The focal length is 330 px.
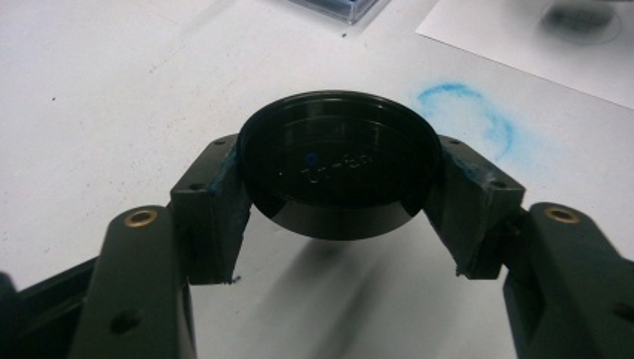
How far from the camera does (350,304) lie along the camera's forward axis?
0.119 meters

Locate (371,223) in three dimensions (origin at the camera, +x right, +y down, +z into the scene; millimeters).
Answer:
(12, 9, 70)

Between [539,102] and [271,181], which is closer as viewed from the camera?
[271,181]

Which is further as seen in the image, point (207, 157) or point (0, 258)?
point (0, 258)

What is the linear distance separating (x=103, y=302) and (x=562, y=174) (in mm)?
164

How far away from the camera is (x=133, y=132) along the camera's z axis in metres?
0.165

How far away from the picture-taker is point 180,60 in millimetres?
187

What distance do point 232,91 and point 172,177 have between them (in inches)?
2.18

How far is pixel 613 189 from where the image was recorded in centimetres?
13.2

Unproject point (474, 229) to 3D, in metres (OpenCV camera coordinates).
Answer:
(0.033, 0.011, 0.068)

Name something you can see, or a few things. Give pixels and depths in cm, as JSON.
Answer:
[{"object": "lid", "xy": [340, 160], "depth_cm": 9.6}]

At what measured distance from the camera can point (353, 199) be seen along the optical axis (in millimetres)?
87

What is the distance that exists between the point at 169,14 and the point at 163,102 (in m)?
0.076

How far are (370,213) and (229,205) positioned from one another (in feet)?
0.106

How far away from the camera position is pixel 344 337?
4.50 inches

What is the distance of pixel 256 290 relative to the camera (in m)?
0.124

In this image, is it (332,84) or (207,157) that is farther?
(332,84)

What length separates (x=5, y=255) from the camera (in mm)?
138
